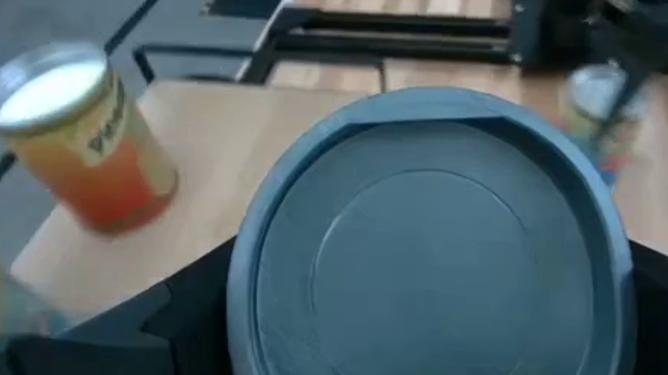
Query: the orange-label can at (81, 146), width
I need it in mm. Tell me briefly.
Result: In reality, the orange-label can at (81, 146) is 64 mm wide.
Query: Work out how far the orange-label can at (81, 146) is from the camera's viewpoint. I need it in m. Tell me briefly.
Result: Along the camera's viewing axis, the orange-label can at (81, 146) is 0.255 m out.
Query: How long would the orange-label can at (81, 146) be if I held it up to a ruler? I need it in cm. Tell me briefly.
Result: End to end, the orange-label can at (81, 146) spans about 11.7 cm.
